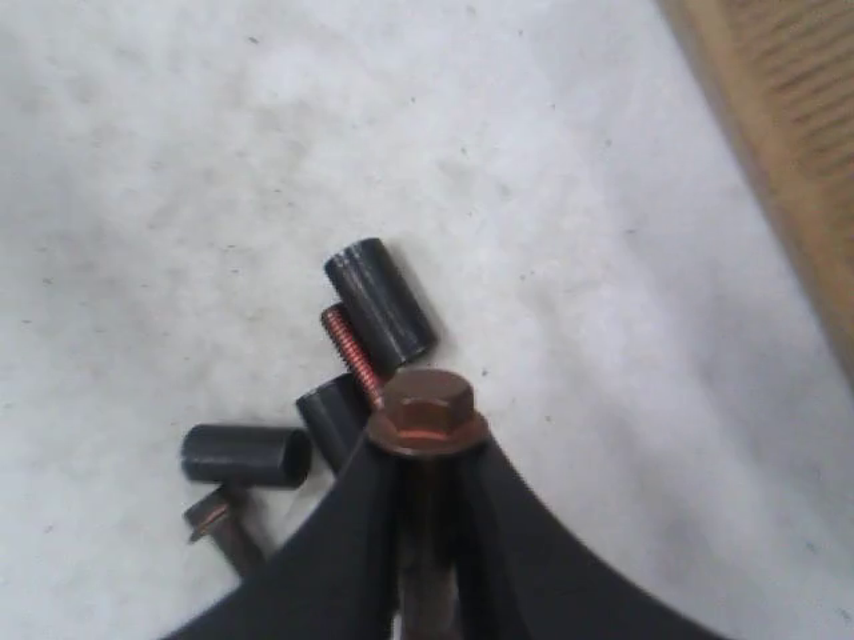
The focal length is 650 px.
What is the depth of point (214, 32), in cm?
22.4
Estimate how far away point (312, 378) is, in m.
0.231
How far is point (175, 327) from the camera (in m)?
0.244
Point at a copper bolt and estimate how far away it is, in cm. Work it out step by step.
Pixel: (424, 406)
Edges: (372, 413), (479, 413)
Span in the image = 479 - 372 = 107 px
Actual span ≈ 1.8 cm
Depth = focal length * actual span / span in the image = 650 * 1.8 / 107 = 10.9 cm
